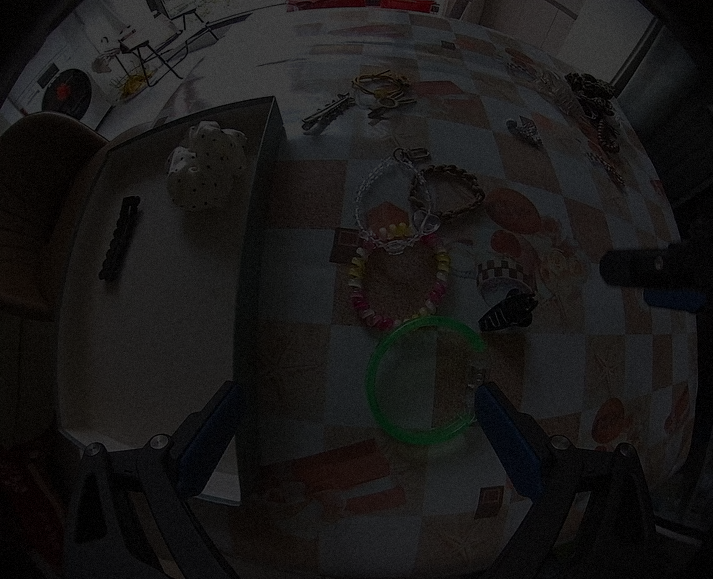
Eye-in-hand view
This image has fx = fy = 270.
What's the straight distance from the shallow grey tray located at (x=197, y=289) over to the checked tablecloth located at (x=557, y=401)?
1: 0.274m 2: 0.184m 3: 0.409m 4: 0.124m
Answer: 1: 0.274m
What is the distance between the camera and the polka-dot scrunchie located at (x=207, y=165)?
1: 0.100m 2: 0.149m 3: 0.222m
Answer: 2: 0.149m
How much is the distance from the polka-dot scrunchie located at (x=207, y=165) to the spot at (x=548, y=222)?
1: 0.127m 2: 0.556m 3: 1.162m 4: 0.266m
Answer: 4: 0.266m
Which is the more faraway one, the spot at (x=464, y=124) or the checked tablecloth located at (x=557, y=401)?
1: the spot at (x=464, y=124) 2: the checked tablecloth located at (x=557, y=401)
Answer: 1: the spot at (x=464, y=124)
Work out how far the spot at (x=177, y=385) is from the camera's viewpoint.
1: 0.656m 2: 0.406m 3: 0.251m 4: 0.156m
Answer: 4: 0.156m
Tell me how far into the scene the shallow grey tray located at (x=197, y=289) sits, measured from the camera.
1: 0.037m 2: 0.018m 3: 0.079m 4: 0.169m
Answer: 4: 0.169m
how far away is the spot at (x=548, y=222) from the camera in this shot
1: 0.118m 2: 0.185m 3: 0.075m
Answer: 2: 0.185m
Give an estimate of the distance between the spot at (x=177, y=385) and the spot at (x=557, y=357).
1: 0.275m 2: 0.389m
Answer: 1: 0.275m
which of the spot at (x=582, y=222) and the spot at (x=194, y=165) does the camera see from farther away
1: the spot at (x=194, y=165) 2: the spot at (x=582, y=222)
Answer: 2: the spot at (x=582, y=222)
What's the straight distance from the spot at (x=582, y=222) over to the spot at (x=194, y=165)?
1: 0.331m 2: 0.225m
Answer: 1: 0.331m
